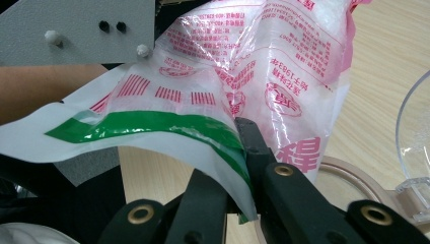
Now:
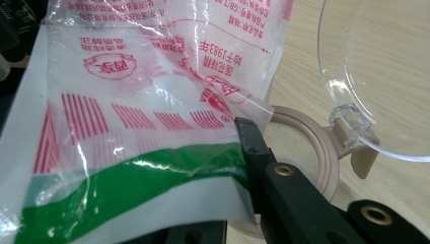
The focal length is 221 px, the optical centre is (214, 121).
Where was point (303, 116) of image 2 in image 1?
[365, 175]
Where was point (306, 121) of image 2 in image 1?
[369, 181]
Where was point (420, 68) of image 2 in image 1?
out of view
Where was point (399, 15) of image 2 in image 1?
out of view
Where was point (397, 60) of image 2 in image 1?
out of view
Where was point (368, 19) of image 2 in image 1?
[416, 62]
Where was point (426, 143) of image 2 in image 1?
out of view
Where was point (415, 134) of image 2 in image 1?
out of view
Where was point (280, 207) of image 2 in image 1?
on the gripper
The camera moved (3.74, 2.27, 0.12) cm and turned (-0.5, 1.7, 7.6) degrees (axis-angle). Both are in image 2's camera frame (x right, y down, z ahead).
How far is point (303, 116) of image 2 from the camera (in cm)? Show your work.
Match in image 1: (365, 175)
Lens distortion: small
With the camera's turn undone = (365, 175) rotated by (0.5, -1.7, -7.6) degrees = (361, 152)
Disparity in x = 361 - 303 = 58 px
Pixels from centre = 361 - 214 = 147 px
Depth = (focal length * move right - pixels from centre * move ahead) / disparity = (221 * 3.74 - 147 * 0.12) / 58 = (826.54 - 17.64) / 58 = 808.9 / 58 = 13.9 cm
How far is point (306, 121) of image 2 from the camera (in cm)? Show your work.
Match in image 1: (369, 181)
Lens distortion: small
With the camera's turn undone = (369, 181) rotated by (0.5, -1.7, -7.6) degrees = (365, 158)
Disparity in x = 365 - 306 = 59 px
Pixels from centre = 365 - 214 = 151 px
Depth = (focal length * move right - pixels from centre * move ahead) / disparity = (221 * 3.74 - 151 * 0.12) / 59 = (826.54 - 18.12) / 59 = 808.42 / 59 = 13.7 cm
